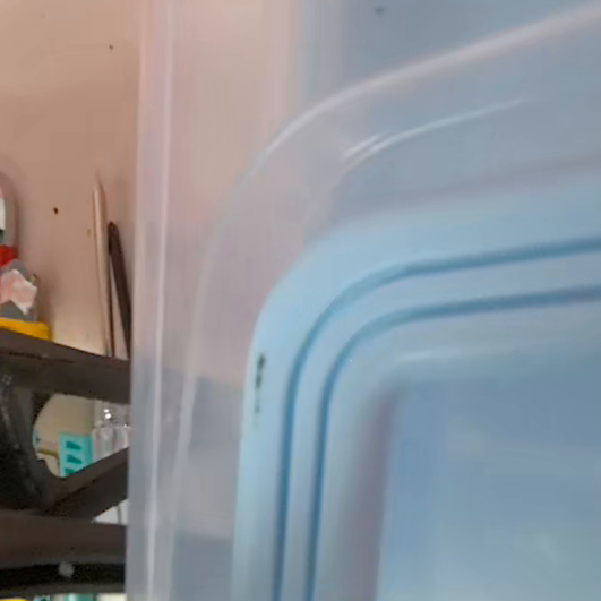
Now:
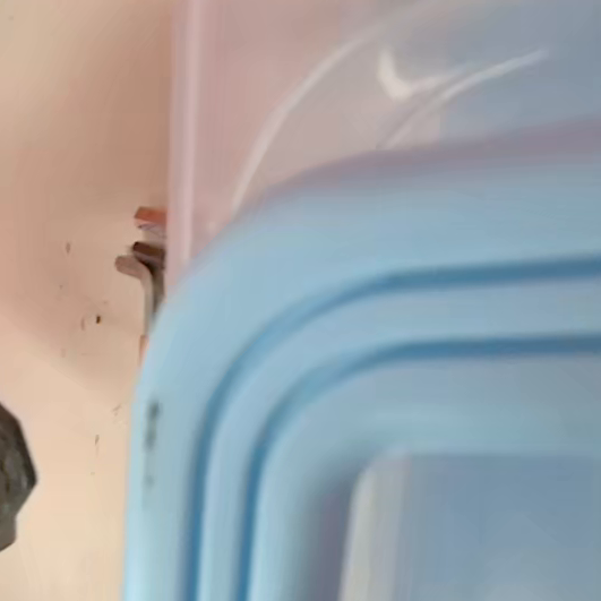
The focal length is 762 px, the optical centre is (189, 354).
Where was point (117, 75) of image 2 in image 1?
out of view
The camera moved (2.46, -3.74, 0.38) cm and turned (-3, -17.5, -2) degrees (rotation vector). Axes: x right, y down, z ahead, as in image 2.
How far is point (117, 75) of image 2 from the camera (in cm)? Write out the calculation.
In image 1: out of view, so can't triangulate
Depth ≈ 38.6 cm
